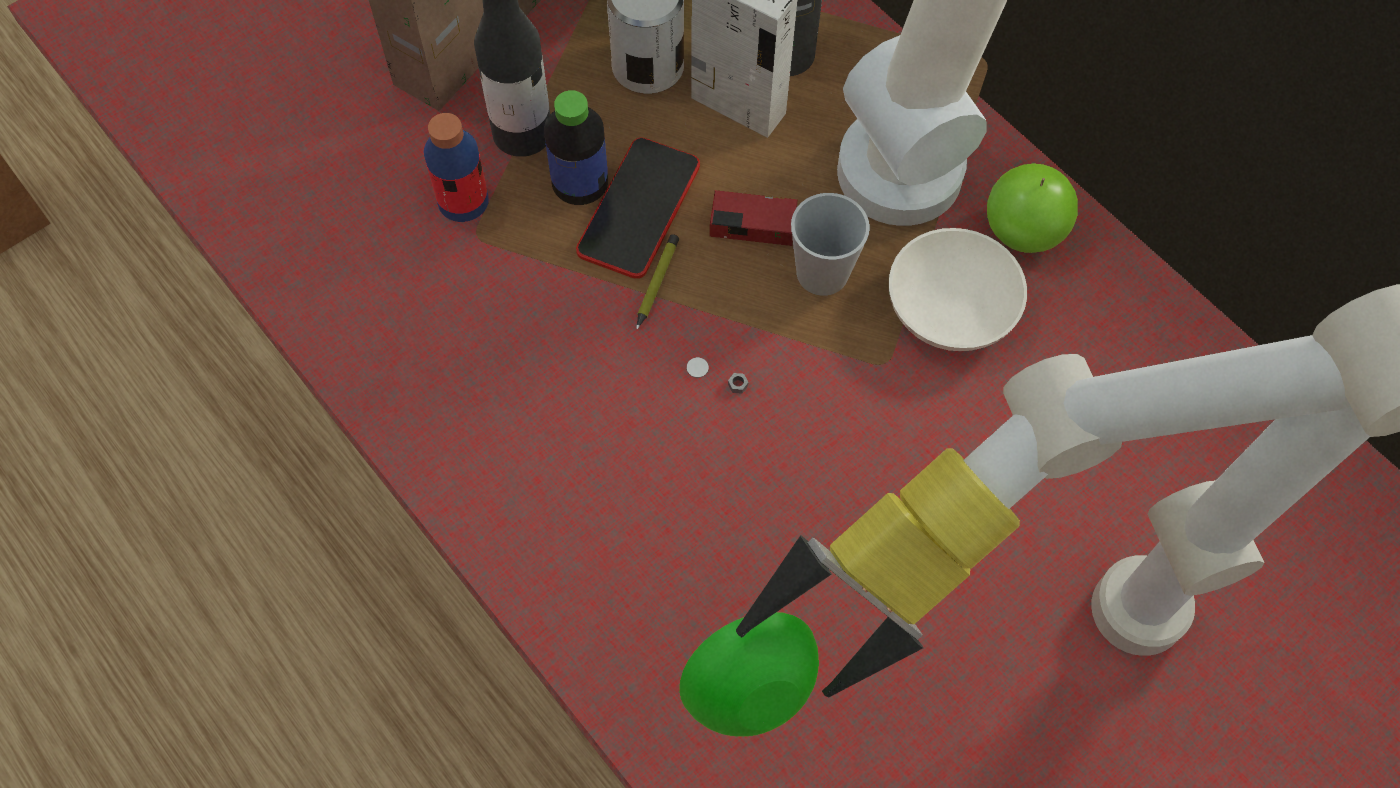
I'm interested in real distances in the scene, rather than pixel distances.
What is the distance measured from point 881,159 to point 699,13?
0.22 m

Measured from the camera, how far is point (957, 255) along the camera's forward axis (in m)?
1.37

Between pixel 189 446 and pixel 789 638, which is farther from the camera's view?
pixel 189 446

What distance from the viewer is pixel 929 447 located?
129.9 centimetres

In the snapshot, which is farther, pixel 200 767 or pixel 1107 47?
pixel 200 767

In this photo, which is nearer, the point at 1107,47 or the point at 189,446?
the point at 1107,47

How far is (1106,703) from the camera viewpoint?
1.20m

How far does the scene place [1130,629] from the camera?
119.0cm

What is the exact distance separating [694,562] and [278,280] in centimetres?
48.3

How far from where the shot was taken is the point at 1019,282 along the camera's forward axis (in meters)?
1.34

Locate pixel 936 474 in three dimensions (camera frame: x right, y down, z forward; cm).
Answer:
(16.3, 5.5, 99.6)

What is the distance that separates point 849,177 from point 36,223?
65.93 inches

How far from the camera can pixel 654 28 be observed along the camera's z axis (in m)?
1.37

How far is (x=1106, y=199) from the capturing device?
1935 mm

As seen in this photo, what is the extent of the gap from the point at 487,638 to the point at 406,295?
94.0 cm

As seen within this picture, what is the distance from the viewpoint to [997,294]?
1358 millimetres

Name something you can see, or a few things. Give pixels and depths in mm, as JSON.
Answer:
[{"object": "pen", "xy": [657, 279], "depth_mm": 1361}, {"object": "bottle", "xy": [455, 169], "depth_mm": 1323}]

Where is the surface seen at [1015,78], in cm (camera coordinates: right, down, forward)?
(42.2, -42.2, 193.6)
